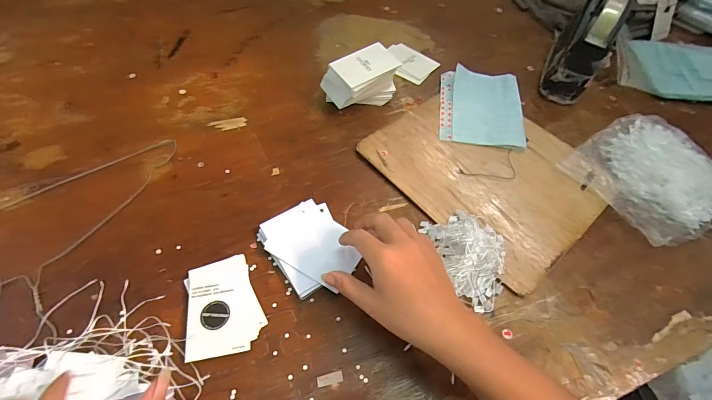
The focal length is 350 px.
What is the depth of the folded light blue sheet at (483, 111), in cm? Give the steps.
Endpoints: (440, 106), (522, 106)
Actual size ≈ 12.9 cm
Size in the image = 522 - 440 = 82 px
Depth = focal length * actual size / size in the image = 350 * 12.9 / 82 = 55.1 cm
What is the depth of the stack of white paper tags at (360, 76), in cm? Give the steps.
Endpoints: (320, 85), (394, 85)
Actual size ≈ 11.4 cm
Size in the image = 394 - 320 = 74 px
Depth = focal length * actual size / size in the image = 350 * 11.4 / 74 = 53.9 cm
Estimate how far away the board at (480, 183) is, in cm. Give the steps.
Endpoints: (414, 107), (570, 247)
Actual size ≈ 29.2 cm
Size in the image = sqrt((570 - 414)^2 + (247 - 107)^2) = 210 px
Depth = focal length * actual size / size in the image = 350 * 29.2 / 210 = 48.7 cm
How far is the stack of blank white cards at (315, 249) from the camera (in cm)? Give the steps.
Endpoints: (279, 214), (336, 293)
Actual size ≈ 11.4 cm
Size in the image = sqrt((336 - 279)^2 + (293 - 214)^2) = 97 px
Depth = focal length * actual size / size in the image = 350 * 11.4 / 97 = 41.1 cm
